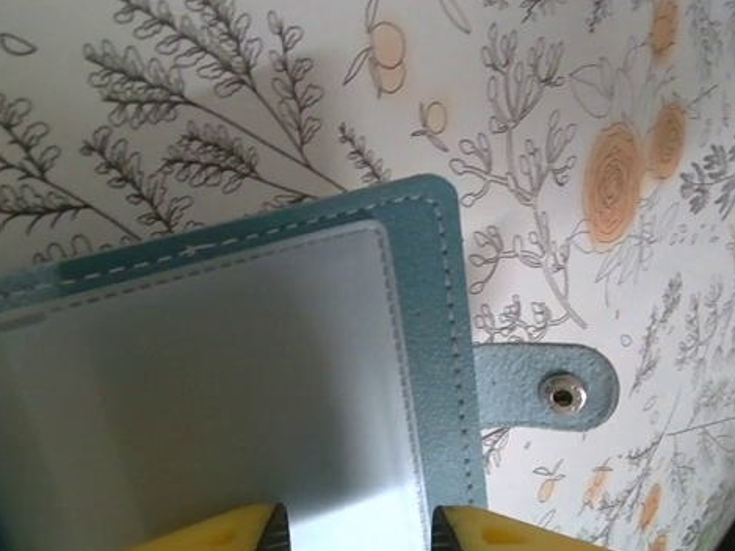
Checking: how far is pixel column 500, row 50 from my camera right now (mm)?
149 millimetres.
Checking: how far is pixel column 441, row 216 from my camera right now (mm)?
95 millimetres.
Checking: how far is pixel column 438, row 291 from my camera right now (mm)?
96 millimetres.
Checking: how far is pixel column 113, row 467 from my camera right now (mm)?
77 millimetres.
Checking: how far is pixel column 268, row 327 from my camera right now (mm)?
83 millimetres.
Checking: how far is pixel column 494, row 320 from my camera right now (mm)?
165 millimetres.
